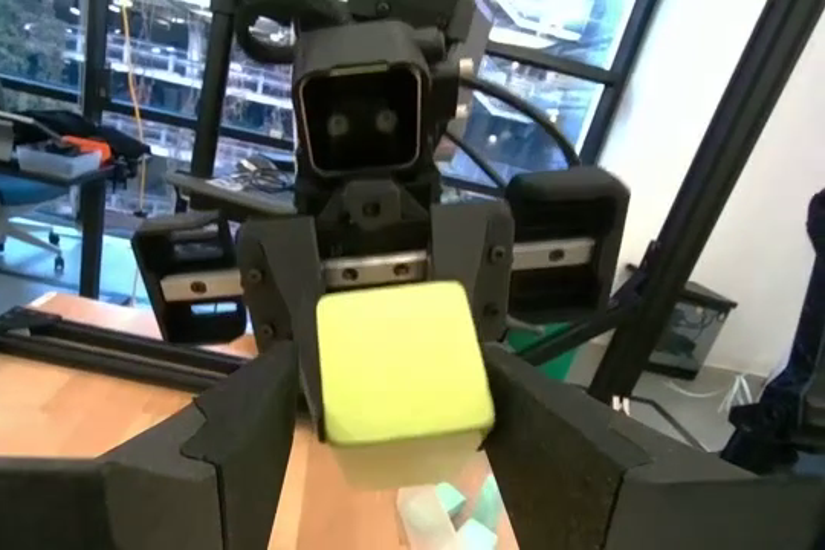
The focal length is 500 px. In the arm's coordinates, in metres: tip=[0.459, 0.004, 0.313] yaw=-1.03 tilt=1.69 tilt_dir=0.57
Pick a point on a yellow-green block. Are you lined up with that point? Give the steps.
Yellow-green block: pixel (404, 376)
Where the gripper would land if lowered vertically: (388, 366)
Offset right in the picture: about 0.001 m
Offset up in the picture: about -0.014 m
Picture right, in the arm's axes = (cos(yaw), sin(yaw)) = (cos(-1.03), sin(-1.03)) = (0.515, -0.857)
Picture up, in the arm's axes = (-sin(yaw), cos(yaw)) = (0.857, 0.515)
Move = offset right * picture right + offset up * picture up = 0.001 * (0.515, -0.857) + (-0.014) * (0.857, 0.515) = (-0.011, -0.008) m
Target = tip + move = (0.459, 0.004) + (-0.011, -0.008) = (0.448, -0.004) m
Length of the move = sqrt((-0.011)^2 + (-0.008)^2) = 0.014 m
Lined up (within 0.02 m)? 0.014 < 0.02, so yes
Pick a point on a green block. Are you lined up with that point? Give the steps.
Green block: pixel (488, 509)
Where the gripper would land if lowered vertically: (388, 366)
Offset right in the picture: about 0.183 m
Offset up in the picture: about 0.303 m, ignoring height (the point only appears below the landing spot because of the viewpoint)
Picture right, in the arm's axes = (cos(yaw), sin(yaw)) = (cos(-1.03), sin(-1.03)) = (0.515, -0.857)
Picture up, in the arm's axes = (-sin(yaw), cos(yaw)) = (0.857, 0.515)
Move = offset right * picture right + offset up * picture up = 0.183 * (0.515, -0.857) + 0.303 * (0.857, 0.515) = (0.354, -0.001) m
Target = tip + move = (0.459, 0.004) + (0.354, -0.001) = (0.813, 0.003) m
Length of the move = sqrt(0.354^2 + (-0.001)^2) = 0.354 m
Lined up (within 0.02 m)? 0.354 >= 0.02, so no
